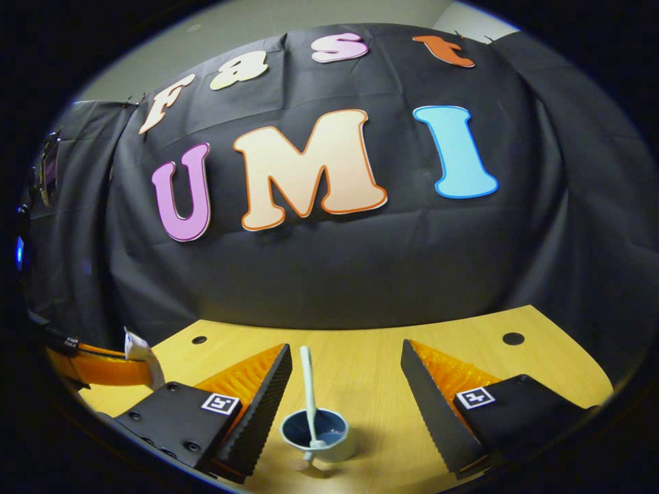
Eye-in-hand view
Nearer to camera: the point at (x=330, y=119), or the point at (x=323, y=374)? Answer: The point at (x=323, y=374)
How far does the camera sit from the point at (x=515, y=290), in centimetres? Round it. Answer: ~46 cm
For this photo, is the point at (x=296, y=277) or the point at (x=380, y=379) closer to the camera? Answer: The point at (x=380, y=379)
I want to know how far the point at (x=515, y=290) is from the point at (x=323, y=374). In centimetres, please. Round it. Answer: ~58 cm
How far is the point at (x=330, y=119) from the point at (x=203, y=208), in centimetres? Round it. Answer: ~46 cm
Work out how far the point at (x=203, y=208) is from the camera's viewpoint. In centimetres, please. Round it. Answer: ~58 cm
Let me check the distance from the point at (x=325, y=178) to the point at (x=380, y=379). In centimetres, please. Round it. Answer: ~51 cm
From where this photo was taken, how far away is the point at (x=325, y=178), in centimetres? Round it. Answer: ~52 cm
